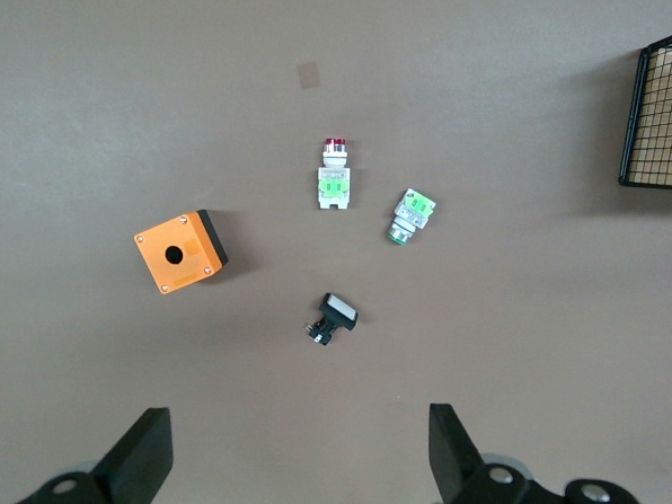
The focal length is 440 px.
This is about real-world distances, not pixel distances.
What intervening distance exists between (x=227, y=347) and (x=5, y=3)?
49.2 centimetres

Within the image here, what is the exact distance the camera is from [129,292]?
1.886 feet

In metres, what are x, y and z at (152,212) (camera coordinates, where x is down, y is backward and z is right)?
(-0.050, -0.552, -0.234)

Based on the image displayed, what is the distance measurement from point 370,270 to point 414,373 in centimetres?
15.6

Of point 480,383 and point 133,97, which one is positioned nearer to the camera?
point 133,97

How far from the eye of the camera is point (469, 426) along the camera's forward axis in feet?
1.972

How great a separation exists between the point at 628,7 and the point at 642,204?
0.226m

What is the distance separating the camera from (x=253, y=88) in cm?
51.8

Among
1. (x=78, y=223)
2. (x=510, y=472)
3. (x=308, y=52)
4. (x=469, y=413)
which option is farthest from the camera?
(x=469, y=413)

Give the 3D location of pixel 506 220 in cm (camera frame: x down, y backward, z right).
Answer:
(-3.9, -54.2, 21.1)

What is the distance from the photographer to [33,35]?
51.2cm

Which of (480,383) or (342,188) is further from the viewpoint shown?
(480,383)

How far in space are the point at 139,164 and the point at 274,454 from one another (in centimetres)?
43.6

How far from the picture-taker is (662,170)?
495 mm

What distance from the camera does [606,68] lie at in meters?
0.503

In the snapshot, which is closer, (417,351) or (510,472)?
(510,472)

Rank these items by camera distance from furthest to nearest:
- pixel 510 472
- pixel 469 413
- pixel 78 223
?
pixel 469 413
pixel 78 223
pixel 510 472

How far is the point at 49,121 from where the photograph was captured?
1.745 feet

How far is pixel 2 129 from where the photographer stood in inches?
21.07

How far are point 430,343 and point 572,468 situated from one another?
0.277m

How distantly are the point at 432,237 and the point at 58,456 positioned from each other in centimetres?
62.1

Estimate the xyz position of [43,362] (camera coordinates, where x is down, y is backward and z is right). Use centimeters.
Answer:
(15.4, -59.9, -40.8)

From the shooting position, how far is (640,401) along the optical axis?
0.586 metres
